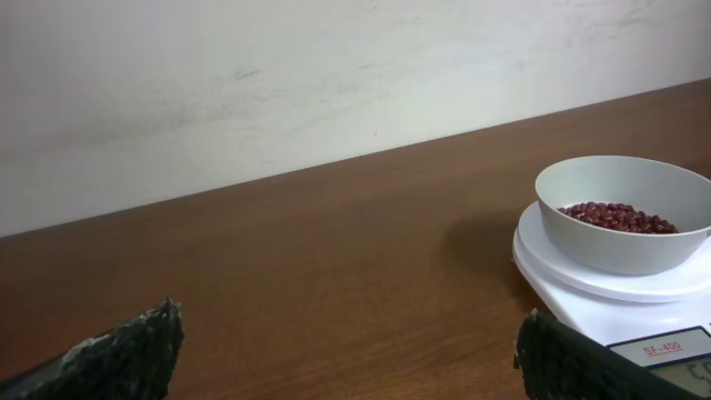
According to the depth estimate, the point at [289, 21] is 52.5 centimetres from the camera.
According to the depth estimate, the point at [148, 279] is 42.4 centimetres from the camera.
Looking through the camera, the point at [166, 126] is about 56.0 centimetres away.
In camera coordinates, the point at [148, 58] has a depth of 51.4 centimetres.
